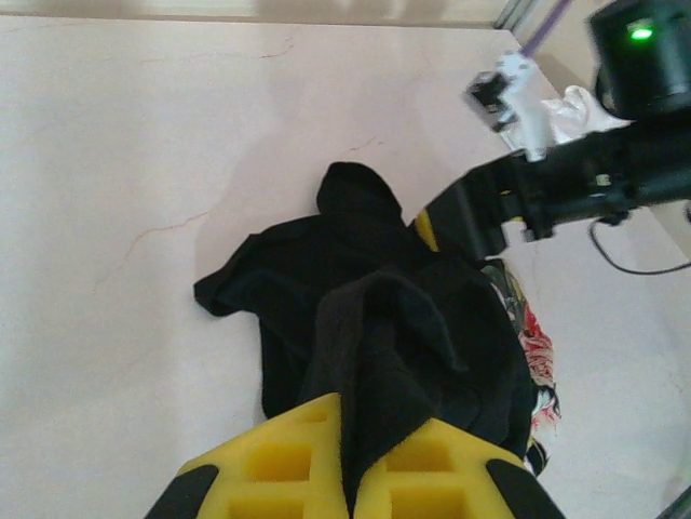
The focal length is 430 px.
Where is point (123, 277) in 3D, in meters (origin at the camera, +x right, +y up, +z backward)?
(-0.184, -0.015, -0.349)

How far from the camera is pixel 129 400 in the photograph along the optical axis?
308 millimetres

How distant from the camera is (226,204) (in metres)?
0.413

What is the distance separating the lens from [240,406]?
0.330 meters

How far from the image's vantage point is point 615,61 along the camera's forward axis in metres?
0.230

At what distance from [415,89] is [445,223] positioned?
36.4 centimetres

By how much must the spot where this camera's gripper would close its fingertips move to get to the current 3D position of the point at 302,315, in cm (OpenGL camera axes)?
(-3.7, -1.1, -25.0)

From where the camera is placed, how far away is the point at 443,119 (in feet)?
1.929

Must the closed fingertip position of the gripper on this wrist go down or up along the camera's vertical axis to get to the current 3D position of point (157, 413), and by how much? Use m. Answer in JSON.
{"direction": "down", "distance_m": 0.079}

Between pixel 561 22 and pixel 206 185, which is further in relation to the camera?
pixel 561 22

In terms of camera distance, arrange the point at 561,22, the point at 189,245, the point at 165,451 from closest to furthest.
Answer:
the point at 165,451
the point at 189,245
the point at 561,22

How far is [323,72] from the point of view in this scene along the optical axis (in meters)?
0.555

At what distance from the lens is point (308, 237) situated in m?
0.380

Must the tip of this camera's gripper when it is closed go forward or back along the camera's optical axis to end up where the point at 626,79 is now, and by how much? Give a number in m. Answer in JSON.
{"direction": "forward", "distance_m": 0.138}

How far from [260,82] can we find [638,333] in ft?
1.799

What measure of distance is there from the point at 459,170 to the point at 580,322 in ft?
0.765

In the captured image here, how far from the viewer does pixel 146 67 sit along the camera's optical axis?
18.27 inches

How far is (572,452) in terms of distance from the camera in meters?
0.404

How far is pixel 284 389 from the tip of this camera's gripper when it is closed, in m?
0.253

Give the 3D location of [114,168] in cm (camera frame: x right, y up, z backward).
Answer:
(-21.6, 8.5, -39.4)

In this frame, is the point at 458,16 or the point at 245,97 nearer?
the point at 245,97

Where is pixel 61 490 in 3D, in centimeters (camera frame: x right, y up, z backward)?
(-18.5, -15.0, -27.2)

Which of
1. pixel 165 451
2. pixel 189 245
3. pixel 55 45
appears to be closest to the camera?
pixel 165 451

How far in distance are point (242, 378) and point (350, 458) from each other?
0.296 meters

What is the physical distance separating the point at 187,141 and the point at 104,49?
148 mm

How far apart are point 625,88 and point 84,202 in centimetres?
41.0

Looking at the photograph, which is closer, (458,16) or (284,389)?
(284,389)
